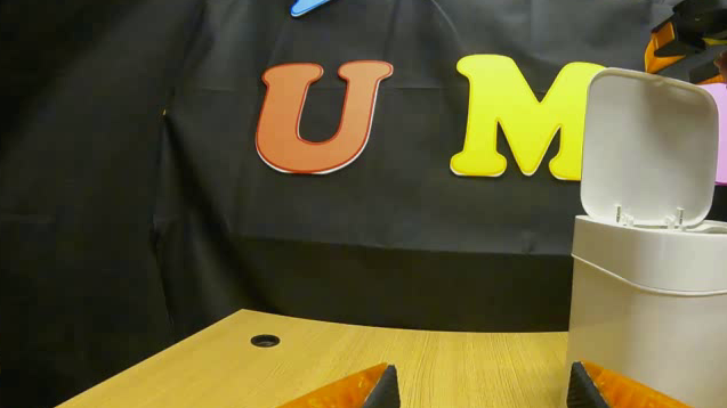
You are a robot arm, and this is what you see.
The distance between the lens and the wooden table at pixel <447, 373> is 17 inches.
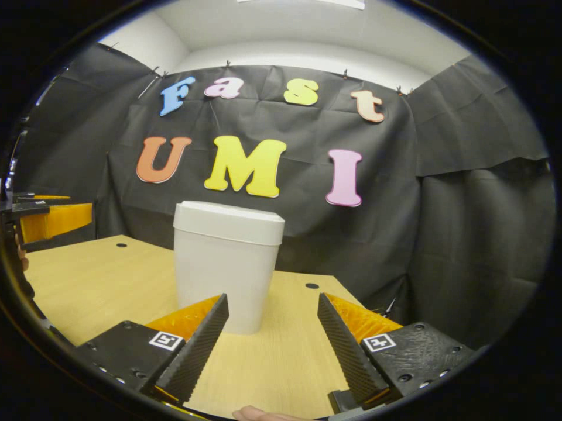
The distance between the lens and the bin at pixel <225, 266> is 12 inches.
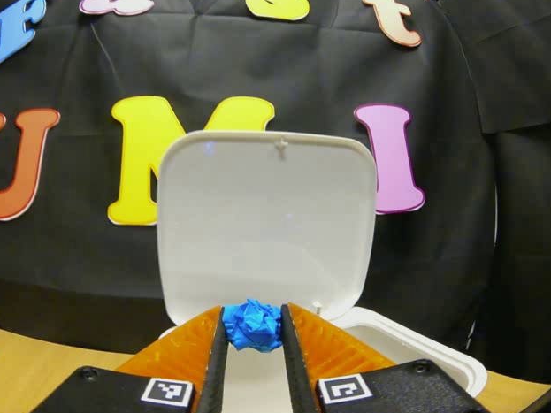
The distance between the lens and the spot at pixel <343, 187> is 9 inches.
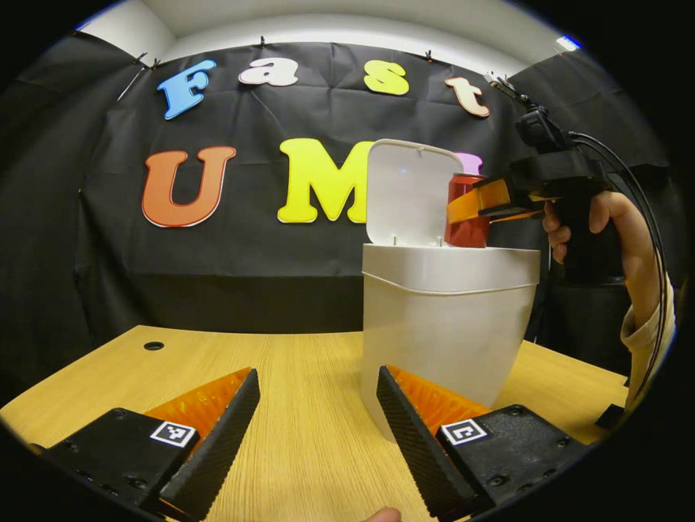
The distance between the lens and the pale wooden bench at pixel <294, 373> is 16 inches.
